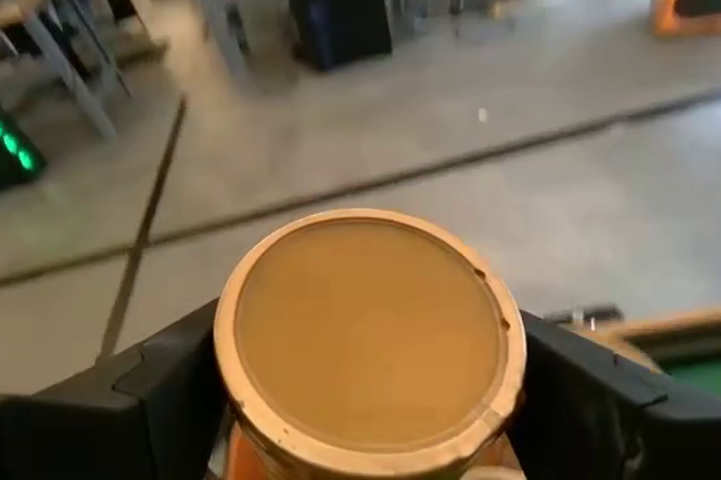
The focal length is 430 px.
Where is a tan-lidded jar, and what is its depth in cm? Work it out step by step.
Pixel: (369, 339)
Endpoints: (214, 344), (525, 344)
Apparent span = 525 - 214 = 311 px
True span ~ 5.7 cm
Depth = focal length * true span / apparent span = 430 * 5.7 / 311 = 7.9 cm
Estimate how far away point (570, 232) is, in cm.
135.0
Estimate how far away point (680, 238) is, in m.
1.233
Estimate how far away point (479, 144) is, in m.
1.756
